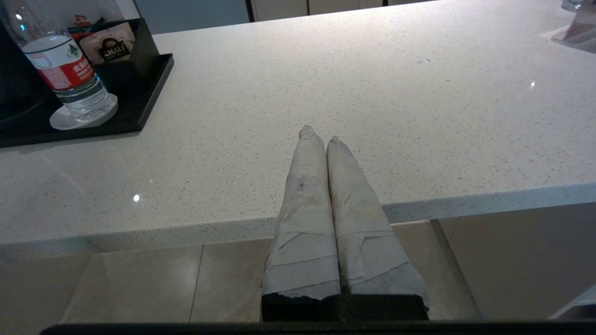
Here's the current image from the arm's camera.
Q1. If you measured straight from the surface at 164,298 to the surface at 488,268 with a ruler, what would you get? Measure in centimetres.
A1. 114.0 centimetres

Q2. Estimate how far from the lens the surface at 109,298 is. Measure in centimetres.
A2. 114.4 centimetres

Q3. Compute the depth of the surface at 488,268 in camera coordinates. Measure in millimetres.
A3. 928 millimetres

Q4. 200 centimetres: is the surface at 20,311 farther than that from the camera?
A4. no

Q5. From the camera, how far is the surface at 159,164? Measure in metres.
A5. 0.406 metres

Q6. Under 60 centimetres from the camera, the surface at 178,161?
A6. yes

